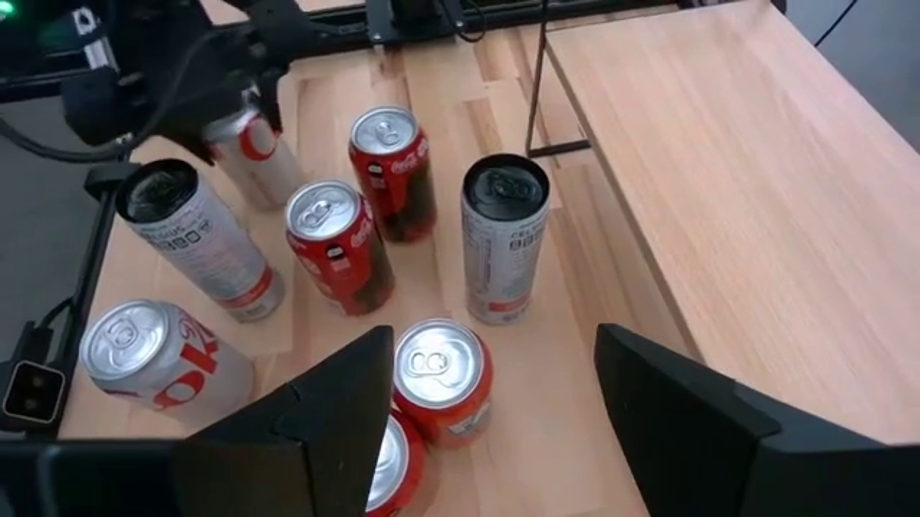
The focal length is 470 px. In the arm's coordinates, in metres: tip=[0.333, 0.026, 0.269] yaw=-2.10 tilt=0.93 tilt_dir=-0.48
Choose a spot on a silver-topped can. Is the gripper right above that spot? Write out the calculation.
Silver-topped can: at (442, 371)
Where the gripper would land: (493, 490)
Offset right in the image ≈ -0.029 m
Offset up in the image ≈ 0.049 m
Image right, in the arm's axes = (cos(yaw), sin(yaw)) = (cos(-2.10), sin(-2.10)) = (-0.505, -0.863)
Image up, in the arm's axes = (-sin(yaw), cos(yaw)) = (0.863, -0.505)
Move = offset right * image right + offset up * image up = -0.029 * (-0.505, -0.863) + 0.049 * (0.863, -0.505) = (0.057, 0.000) m
Target = tip + move = (0.333, 0.026) + (0.057, 0.000) = (0.390, 0.026) m
Length of the move = sqrt(0.057^2 + 0.000^2) = 0.057 m
Lined up (within 0.02 m)? 0.057 >= 0.02, so no
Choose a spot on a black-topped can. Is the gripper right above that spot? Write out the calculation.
Black-topped can: at (506, 181)
Where the gripper would land: (493, 490)
Offset right in the image ≈ 0.013 m
Offset up in the image ≈ 0.160 m
Image right, in the arm's axes = (cos(yaw), sin(yaw)) = (cos(-2.10), sin(-2.10)) = (-0.505, -0.863)
Image up, in the arm's axes = (-sin(yaw), cos(yaw)) = (0.863, -0.505)
Move = offset right * image right + offset up * image up = 0.013 * (-0.505, -0.863) + 0.160 * (0.863, -0.505) = (0.132, -0.092) m
Target = tip + move = (0.333, 0.026) + (0.132, -0.092) = (0.465, -0.066) m
Length of the move = sqrt(0.132^2 + (-0.092)^2) = 0.161 m
Lined up (within 0.02 m)? 0.161 >= 0.02, so no
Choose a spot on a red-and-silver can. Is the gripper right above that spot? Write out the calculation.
Red-and-silver can: at (334, 236)
Where the gripper would land: (493, 490)
Offset right in the image ≈ -0.105 m
Offset up in the image ≈ 0.145 m
Image right, in the arm's axes = (cos(yaw), sin(yaw)) = (cos(-2.10), sin(-2.10)) = (-0.505, -0.863)
Image up, in the arm's axes = (-sin(yaw), cos(yaw)) = (0.863, -0.505)
Move = offset right * image right + offset up * image up = -0.105 * (-0.505, -0.863) + 0.145 * (0.863, -0.505) = (0.178, 0.017) m
Target = tip + move = (0.333, 0.026) + (0.178, 0.017) = (0.511, 0.043) m
Length of the move = sqrt(0.178^2 + 0.017^2) = 0.179 m
Lined up (within 0.02 m)? 0.179 >= 0.02, so no
